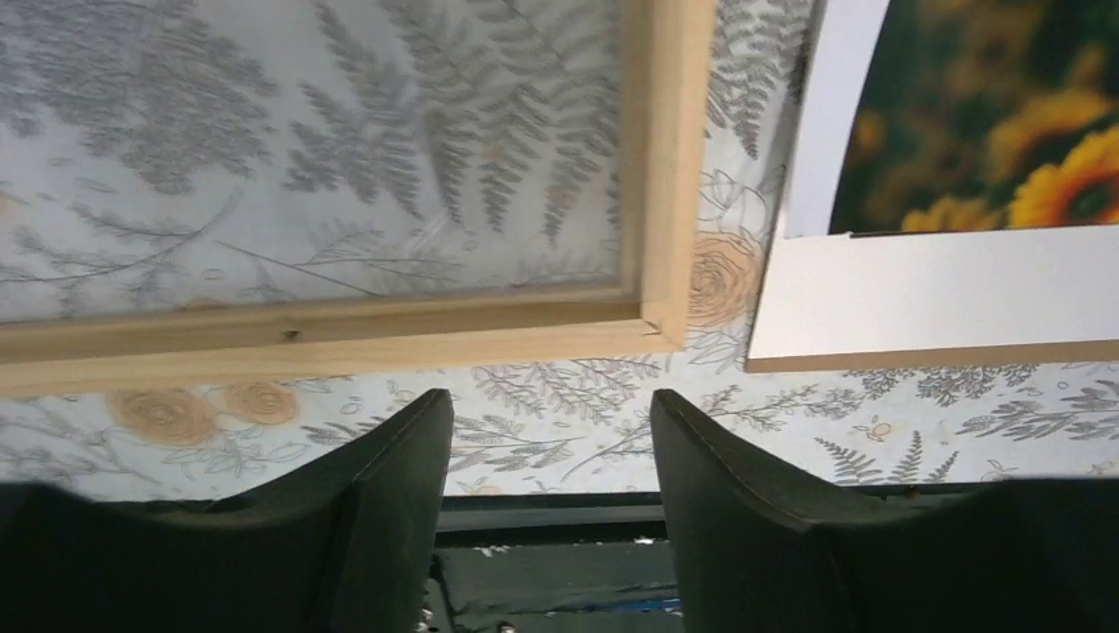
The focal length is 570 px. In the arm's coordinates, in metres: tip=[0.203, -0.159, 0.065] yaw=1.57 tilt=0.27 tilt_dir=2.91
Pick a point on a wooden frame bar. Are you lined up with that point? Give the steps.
Wooden frame bar: at (541, 323)
Spot straight below the gripper: (546, 292)
Offset right in the image ≈ -0.002 m
Offset up in the image ≈ -0.006 m
Image right, in the arm's axes = (cos(yaw), sin(yaw)) = (cos(1.57), sin(1.57)) = (0.001, 1.000)
Image up, in the arm's axes = (-sin(yaw), cos(yaw)) = (-1.000, 0.001)
Move = offset right · image right + offset up · image up = -0.002 · (0.001, 1.000) + (-0.006) · (-1.000, 0.001) = (0.006, -0.002) m
Goal = tip + move = (0.203, -0.159) + (0.006, -0.002) = (0.209, -0.161) m
Distance to move = √(0.006² + (-0.002)²) = 0.006 m
Lined up (within 0.02 m)? 0.006 < 0.02, so yes
